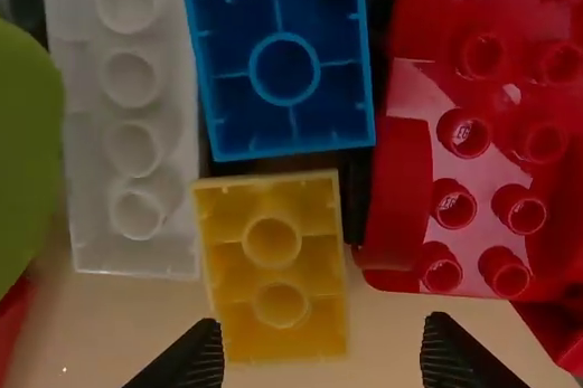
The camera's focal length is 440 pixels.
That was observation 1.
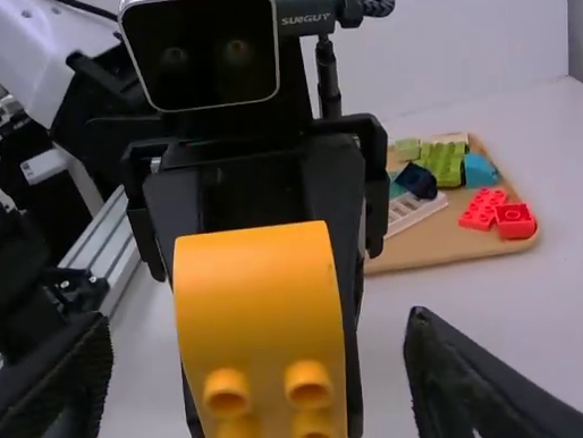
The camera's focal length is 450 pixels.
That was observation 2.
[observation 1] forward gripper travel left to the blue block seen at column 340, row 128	1.5 centimetres
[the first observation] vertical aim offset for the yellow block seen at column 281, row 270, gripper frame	1.1 centimetres up
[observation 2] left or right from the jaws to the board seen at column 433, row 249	right
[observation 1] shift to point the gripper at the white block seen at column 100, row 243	5.7 centimetres to the left / 1.0 centimetres up
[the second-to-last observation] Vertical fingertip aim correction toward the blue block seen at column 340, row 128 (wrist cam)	up
